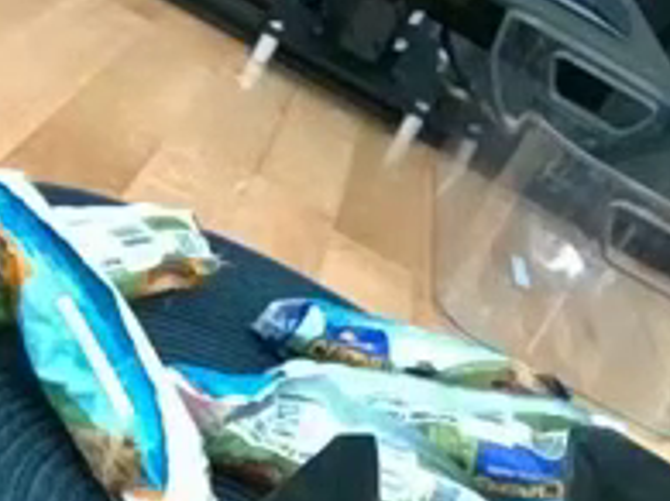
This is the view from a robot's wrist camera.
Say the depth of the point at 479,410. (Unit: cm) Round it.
The point at 479,410 sits about 39 centimeters away.

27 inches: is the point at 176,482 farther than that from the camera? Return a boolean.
False

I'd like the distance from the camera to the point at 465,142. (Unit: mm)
Close to 679 millimeters.

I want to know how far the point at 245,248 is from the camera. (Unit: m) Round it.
Looks like 0.48 meters.

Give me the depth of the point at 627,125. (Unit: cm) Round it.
The camera is 68 centimeters from the point at 627,125.

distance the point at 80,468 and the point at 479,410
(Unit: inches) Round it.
The distance is about 6 inches.

